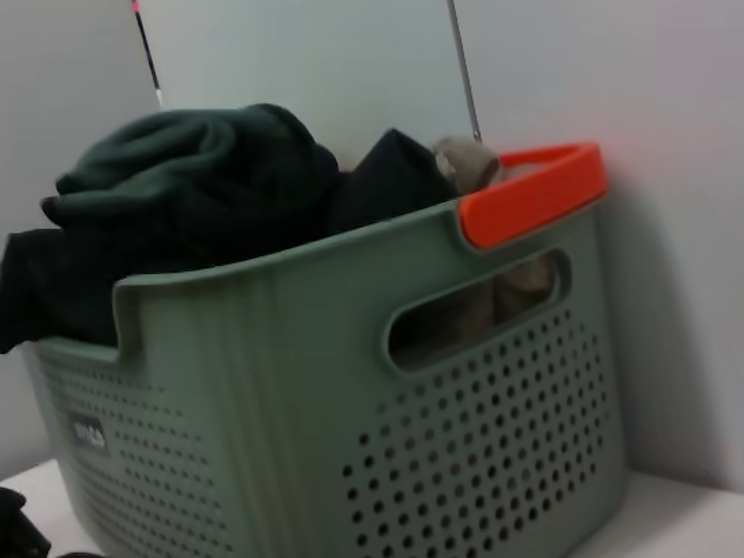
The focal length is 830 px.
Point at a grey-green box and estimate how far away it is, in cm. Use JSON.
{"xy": [414, 436], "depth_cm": 37.8}
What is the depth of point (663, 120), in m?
0.446
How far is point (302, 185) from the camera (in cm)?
51.0
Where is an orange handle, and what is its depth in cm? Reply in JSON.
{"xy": [536, 188], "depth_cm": 40.3}
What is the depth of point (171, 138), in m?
0.570
